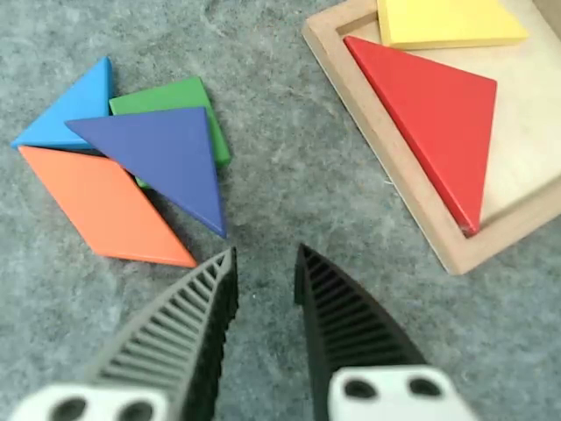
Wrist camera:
How far does the camera sit from the green square at (179, 100), in inches? Answer: The depth is 5.6 inches.
How far does the light blue triangle at (74, 110) lie from the point of view of this shot, in inches? Answer: About 5.4 inches from the camera.
From this vantage point, how far off is the purple triangle at (166, 153), in inches? Answer: I'd estimate 5.2 inches.
Distance of the orange parallelogram at (102, 207) from camera < 10 inches? Write 1 for yes and 0 for no. Answer: 1
Would you say pixel (387, 98) sits under 12 inches away from the camera? Write 1 for yes and 0 for no. Answer: 1
What depth does the camera see pixel (266, 210) at, in inches? Answer: I'd estimate 5.7 inches.
What's the depth to pixel (513, 118), in inches? Answer: 6.3 inches, roughly.
